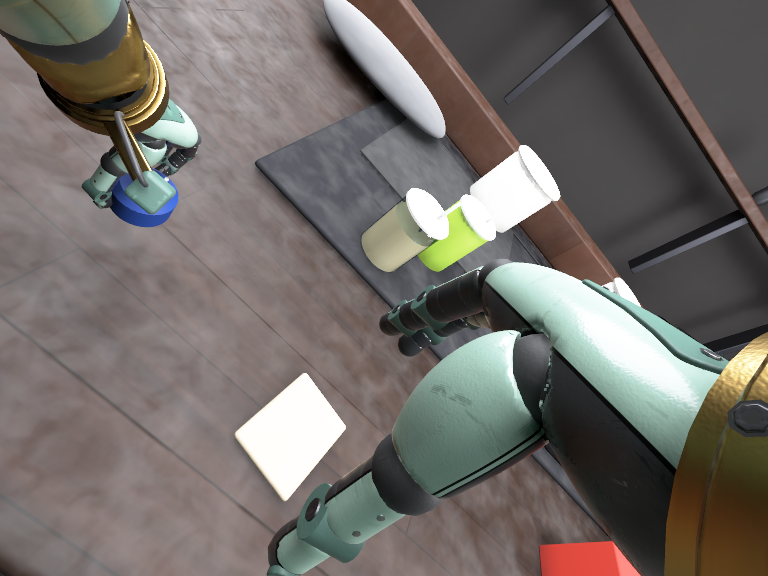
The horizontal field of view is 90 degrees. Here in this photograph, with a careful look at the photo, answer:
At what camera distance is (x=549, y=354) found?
0.240 feet

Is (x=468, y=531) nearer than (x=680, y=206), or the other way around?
(x=468, y=531)

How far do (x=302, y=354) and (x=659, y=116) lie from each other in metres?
2.380

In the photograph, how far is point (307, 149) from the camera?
2.345 feet

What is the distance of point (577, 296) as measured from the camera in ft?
0.263

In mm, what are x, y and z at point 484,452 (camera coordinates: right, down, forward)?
(20, 32, 75)

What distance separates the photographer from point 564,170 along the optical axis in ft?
7.586

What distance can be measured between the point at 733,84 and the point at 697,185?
49.8 centimetres

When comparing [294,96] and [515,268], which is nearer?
[515,268]

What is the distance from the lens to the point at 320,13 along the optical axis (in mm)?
1086

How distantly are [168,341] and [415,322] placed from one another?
35.1cm

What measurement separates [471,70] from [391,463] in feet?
8.253

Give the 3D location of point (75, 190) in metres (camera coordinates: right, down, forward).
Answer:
(-0.333, -0.105, 0.415)

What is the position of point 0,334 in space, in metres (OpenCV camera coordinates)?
(-0.321, 0.039, 0.321)

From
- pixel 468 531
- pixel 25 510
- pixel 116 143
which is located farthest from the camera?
pixel 468 531

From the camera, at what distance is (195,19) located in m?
0.691

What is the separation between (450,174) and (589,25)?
3.995ft

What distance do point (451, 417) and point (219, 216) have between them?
52.6cm

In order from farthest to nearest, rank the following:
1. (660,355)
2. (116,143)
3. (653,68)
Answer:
(653,68) → (116,143) → (660,355)

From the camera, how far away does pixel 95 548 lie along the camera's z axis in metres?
0.302

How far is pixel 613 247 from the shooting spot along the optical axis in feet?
8.067

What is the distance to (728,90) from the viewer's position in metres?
1.875

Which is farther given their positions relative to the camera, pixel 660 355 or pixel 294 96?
pixel 294 96
